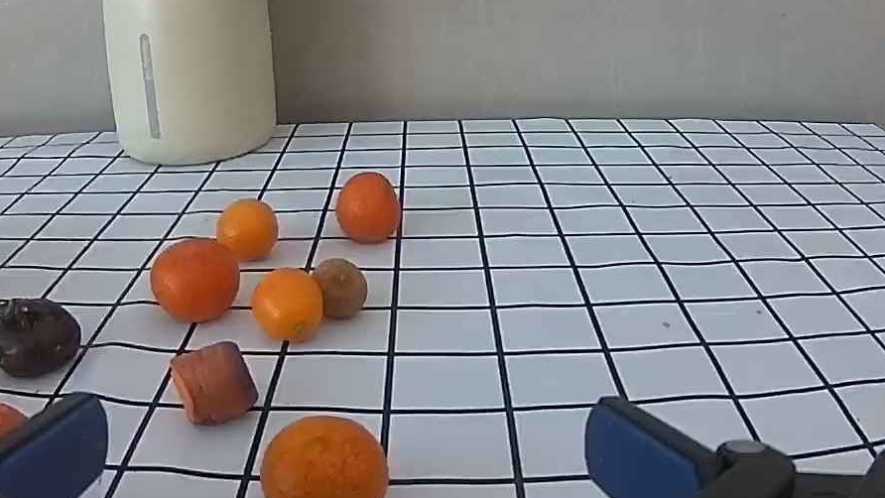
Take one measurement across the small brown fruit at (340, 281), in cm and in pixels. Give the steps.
Actual size ≈ 2.8 cm
Edges: (333, 258), (351, 317)
Size in the image = √((351 - 333)² + (317 - 258)²) = 62 px
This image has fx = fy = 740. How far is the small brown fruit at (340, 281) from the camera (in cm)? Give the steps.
Depth = focal length · actual size / size in the image = 740 · 2.8 / 62 = 33.4 cm
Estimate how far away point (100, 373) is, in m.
0.30
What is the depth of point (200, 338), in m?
0.33
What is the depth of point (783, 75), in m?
0.60
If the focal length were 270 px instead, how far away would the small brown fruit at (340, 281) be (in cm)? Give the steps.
Depth = focal length · actual size / size in the image = 270 · 2.8 / 62 = 12.2 cm
